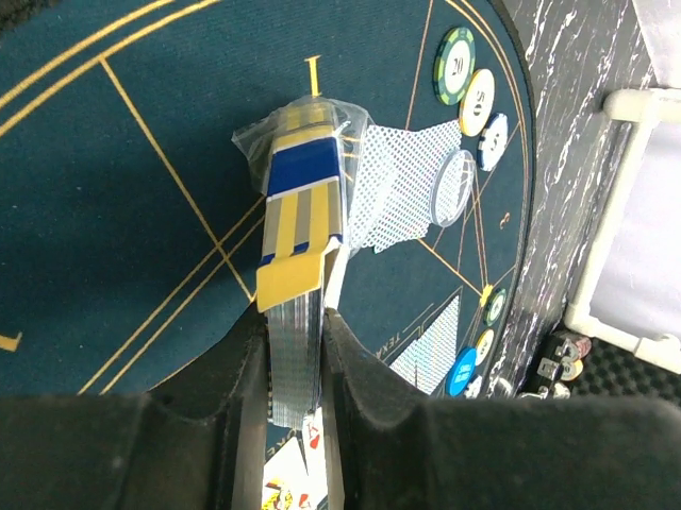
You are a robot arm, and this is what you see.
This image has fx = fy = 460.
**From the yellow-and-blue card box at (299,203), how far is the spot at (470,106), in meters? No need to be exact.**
Just about 0.20 metres.

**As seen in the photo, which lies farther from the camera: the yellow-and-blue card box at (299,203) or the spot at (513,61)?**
My answer is the spot at (513,61).

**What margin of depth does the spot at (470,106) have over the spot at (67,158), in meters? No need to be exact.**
Just about 0.17 metres.

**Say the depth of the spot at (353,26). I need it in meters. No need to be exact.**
Looks like 0.19 metres.

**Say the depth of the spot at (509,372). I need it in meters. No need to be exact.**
Around 0.64 metres.

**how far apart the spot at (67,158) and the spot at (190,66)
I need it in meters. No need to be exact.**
I'd say 0.05 metres.

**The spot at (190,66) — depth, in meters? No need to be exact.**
It's roughly 0.14 metres from the lens.

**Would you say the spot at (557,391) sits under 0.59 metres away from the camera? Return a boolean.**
False

